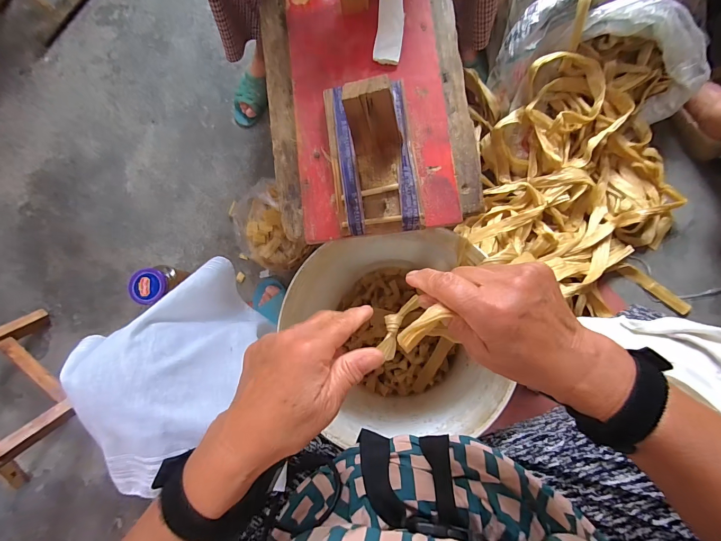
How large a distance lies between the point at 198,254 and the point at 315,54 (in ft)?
2.017

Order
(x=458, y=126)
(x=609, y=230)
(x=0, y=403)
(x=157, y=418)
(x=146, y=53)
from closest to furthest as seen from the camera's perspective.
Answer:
1. (x=157, y=418)
2. (x=458, y=126)
3. (x=609, y=230)
4. (x=0, y=403)
5. (x=146, y=53)

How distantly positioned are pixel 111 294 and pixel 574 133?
1.162 metres

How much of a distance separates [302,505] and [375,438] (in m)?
0.097

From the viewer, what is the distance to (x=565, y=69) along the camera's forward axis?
711 mm

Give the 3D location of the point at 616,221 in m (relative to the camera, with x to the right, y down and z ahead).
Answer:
(0.556, -0.106, 0.737)

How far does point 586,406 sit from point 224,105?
0.988 m

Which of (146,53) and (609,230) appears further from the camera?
(146,53)

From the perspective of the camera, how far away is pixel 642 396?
218mm

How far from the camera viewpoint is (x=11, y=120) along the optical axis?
37.14 inches

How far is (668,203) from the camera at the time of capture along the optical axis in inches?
29.03

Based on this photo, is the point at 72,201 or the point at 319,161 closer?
the point at 319,161

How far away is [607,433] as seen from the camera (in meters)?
0.224

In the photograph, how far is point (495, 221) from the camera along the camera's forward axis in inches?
28.18

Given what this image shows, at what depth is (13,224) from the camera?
887 mm

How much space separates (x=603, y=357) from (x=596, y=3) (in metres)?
0.769

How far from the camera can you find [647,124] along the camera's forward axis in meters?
0.750

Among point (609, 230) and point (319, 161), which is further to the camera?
point (609, 230)

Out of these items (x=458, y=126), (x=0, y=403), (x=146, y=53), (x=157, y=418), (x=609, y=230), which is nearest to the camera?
(x=157, y=418)

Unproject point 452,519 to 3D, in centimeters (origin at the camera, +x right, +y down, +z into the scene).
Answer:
(8.0, 21.7, 29.5)

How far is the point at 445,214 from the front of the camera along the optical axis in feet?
1.172

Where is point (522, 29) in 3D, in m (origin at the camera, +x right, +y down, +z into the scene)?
(0.318, -0.472, 0.664)

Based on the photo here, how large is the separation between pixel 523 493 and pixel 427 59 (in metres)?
0.457
